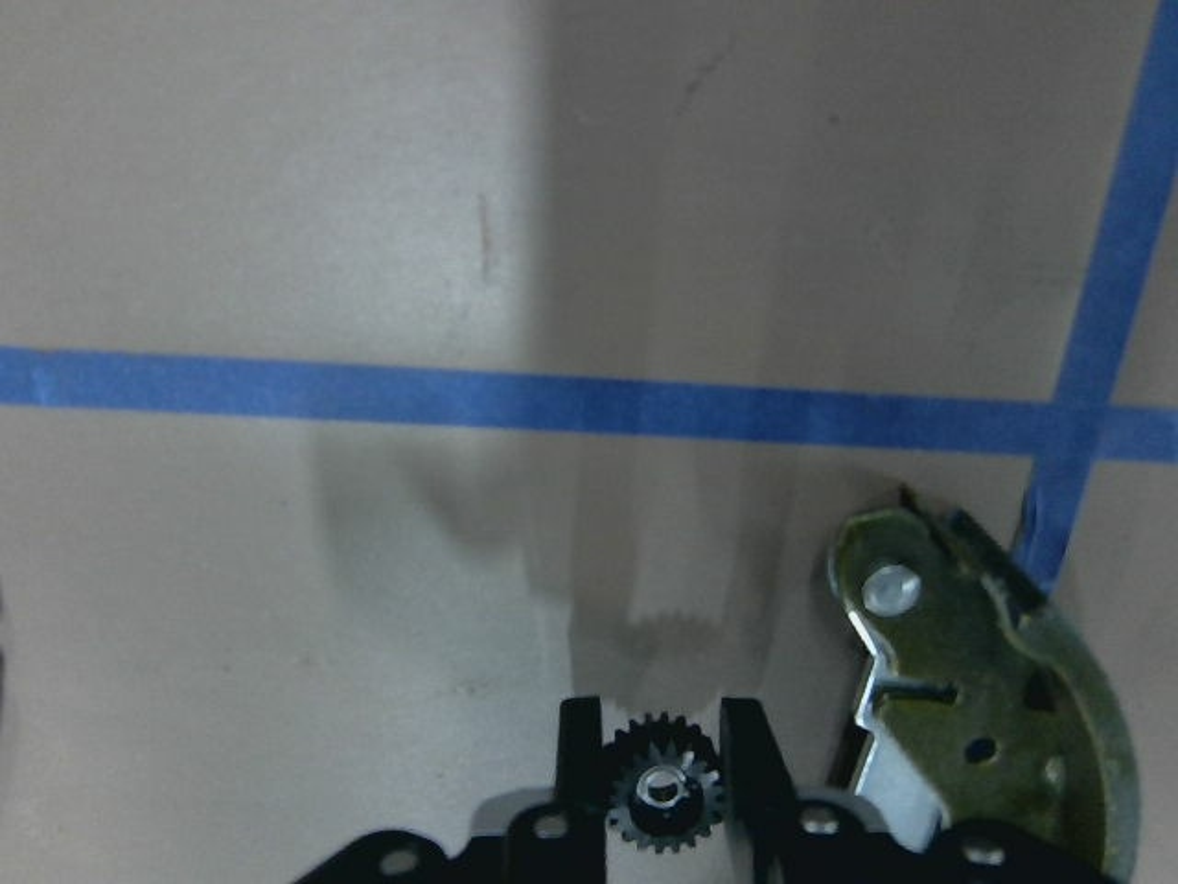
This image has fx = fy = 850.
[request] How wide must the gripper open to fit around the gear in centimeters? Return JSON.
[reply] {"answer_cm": 1.8}
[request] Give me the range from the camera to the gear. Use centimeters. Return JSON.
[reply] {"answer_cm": 14.9}
